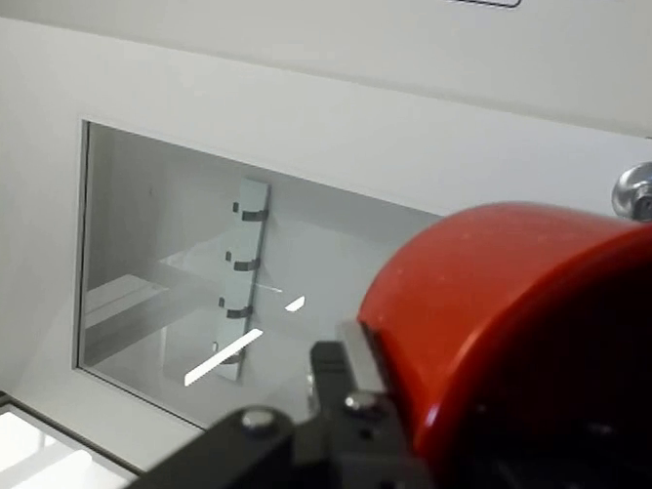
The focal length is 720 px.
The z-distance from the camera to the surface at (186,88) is 1473mm.
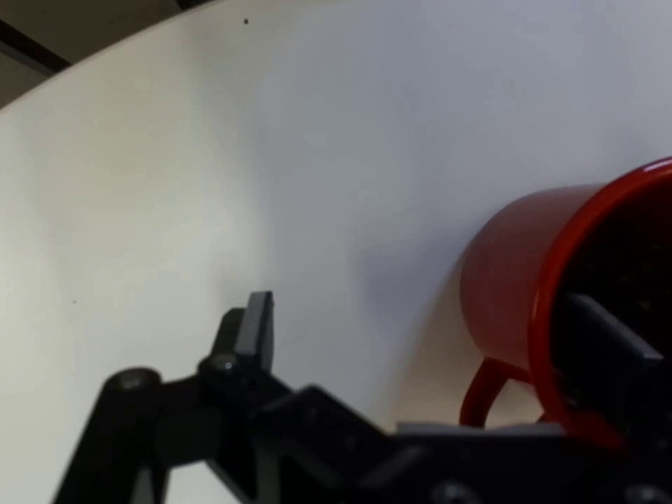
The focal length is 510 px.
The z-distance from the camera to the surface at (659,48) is 214mm.
